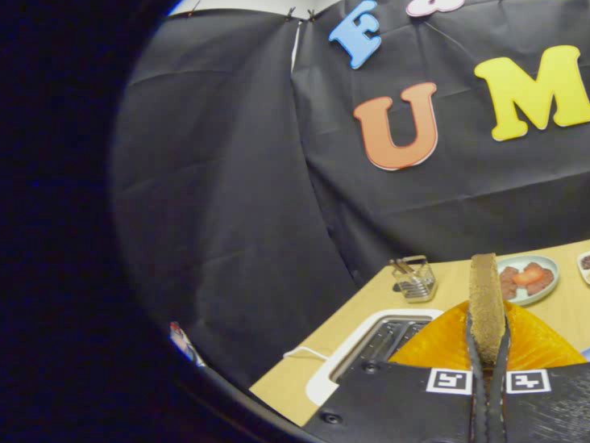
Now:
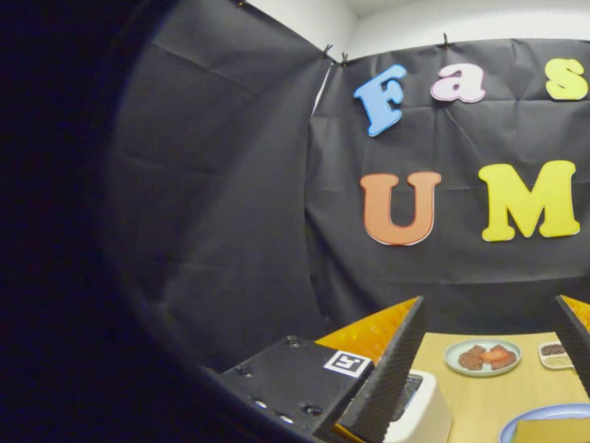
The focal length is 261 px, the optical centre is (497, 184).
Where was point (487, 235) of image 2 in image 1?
[497, 134]
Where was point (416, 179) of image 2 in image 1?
[410, 94]
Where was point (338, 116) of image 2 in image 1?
[318, 63]
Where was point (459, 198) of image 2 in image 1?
[459, 101]
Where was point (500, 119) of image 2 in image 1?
[486, 19]
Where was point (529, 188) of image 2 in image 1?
[532, 77]
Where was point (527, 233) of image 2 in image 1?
[541, 125]
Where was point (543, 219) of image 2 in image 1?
[556, 107]
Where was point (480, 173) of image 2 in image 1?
[476, 71]
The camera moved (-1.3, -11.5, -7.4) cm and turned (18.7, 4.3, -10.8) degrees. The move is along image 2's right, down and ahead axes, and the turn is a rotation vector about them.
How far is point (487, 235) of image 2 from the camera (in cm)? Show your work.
Same point in image 1: (497, 134)
Lens distortion: too large to triangulate
Estimated depth ~ 91.0 cm
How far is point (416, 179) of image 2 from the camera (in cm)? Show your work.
Same point in image 1: (410, 94)
Lens distortion: too large to triangulate
Estimated depth ~ 95.5 cm
